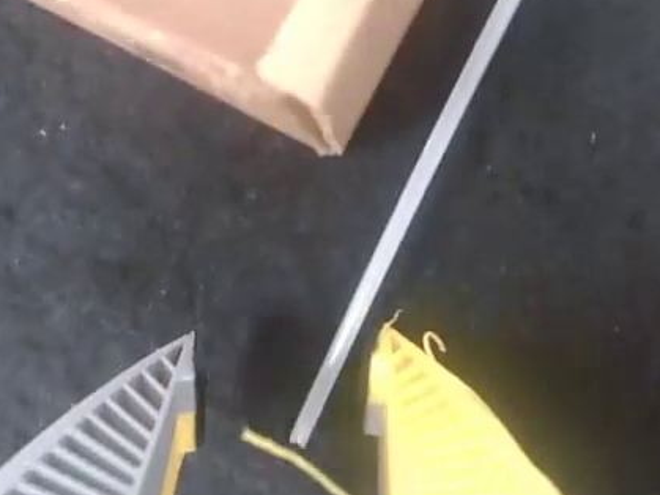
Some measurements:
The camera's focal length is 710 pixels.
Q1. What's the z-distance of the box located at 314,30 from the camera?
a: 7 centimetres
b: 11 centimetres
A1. b

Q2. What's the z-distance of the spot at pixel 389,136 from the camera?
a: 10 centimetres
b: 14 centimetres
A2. b

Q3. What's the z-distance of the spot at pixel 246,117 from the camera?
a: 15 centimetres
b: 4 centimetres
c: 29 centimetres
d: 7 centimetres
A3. a

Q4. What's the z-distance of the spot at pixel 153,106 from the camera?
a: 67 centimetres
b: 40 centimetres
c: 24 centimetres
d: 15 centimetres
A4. d

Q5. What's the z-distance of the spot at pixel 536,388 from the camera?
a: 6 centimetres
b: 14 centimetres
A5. b

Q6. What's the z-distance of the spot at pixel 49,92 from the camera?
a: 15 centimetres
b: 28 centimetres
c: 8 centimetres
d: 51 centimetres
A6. a

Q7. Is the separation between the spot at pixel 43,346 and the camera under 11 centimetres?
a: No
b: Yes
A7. a

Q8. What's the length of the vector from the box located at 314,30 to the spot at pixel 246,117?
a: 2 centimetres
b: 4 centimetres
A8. b

